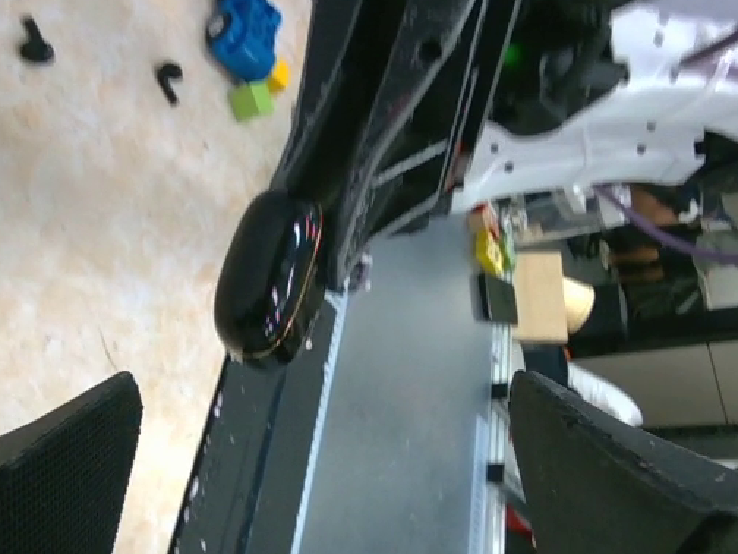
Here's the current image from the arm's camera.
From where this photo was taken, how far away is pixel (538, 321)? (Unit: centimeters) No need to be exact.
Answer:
289 centimeters
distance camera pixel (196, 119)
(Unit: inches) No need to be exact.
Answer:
20 inches
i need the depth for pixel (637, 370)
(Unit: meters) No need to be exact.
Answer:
4.38 meters
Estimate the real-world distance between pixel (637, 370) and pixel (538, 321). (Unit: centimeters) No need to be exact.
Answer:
187 centimeters
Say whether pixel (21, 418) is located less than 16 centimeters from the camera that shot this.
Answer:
No
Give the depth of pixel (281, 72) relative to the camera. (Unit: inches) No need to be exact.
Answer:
23 inches
